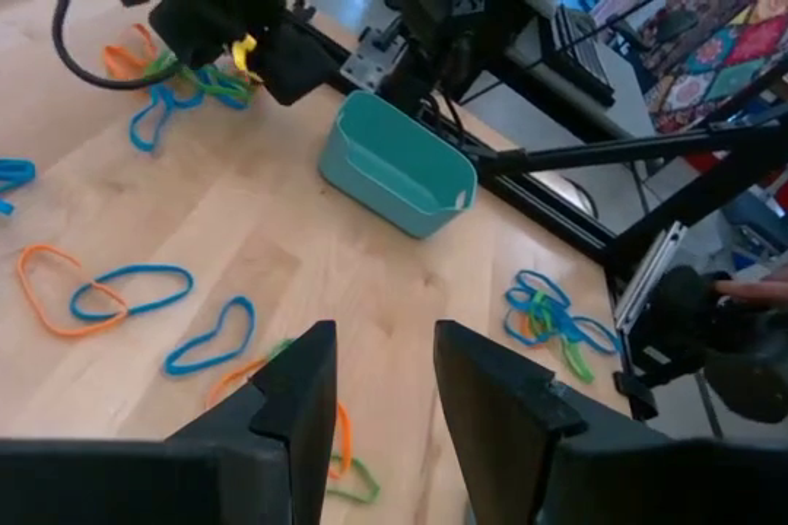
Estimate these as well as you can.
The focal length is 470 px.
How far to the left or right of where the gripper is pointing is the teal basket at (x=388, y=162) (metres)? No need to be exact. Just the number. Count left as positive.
-0.04
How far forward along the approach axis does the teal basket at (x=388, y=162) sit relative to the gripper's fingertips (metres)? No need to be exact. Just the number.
0.44
